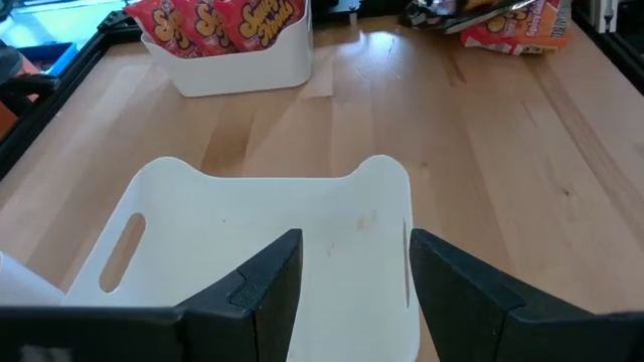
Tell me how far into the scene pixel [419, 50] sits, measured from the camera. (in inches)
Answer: I'd estimate 17.2 in.
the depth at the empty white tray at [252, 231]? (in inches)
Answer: 11.2 in.
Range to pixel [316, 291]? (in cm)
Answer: 24.7 cm from the camera.
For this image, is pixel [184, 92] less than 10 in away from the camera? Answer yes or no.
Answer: no
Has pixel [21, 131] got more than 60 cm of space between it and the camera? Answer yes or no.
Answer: no
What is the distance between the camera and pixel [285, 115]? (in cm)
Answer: Approximately 38.5 cm.
